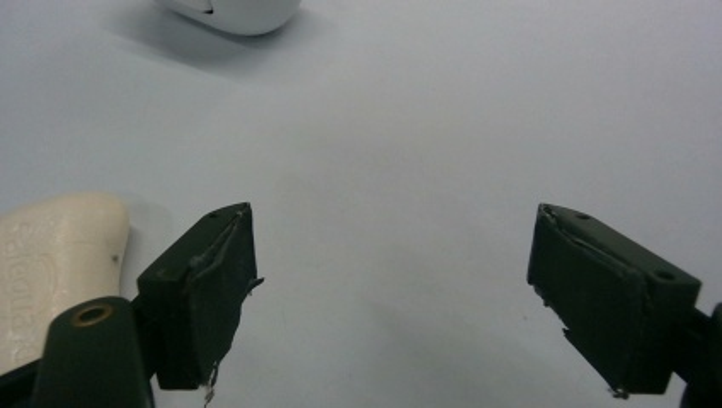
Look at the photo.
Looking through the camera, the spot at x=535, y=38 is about 26.0 centimeters away.
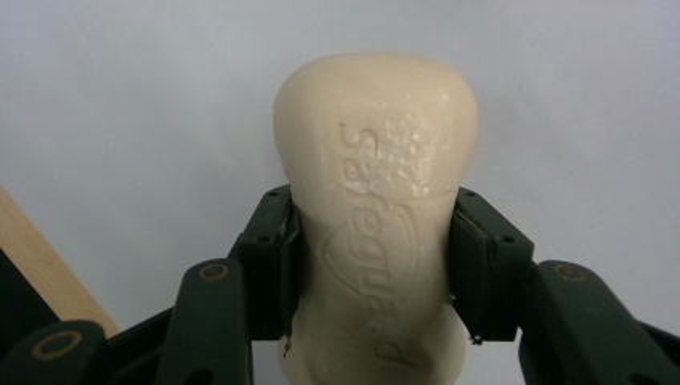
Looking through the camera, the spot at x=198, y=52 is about 14.9 centimeters away.
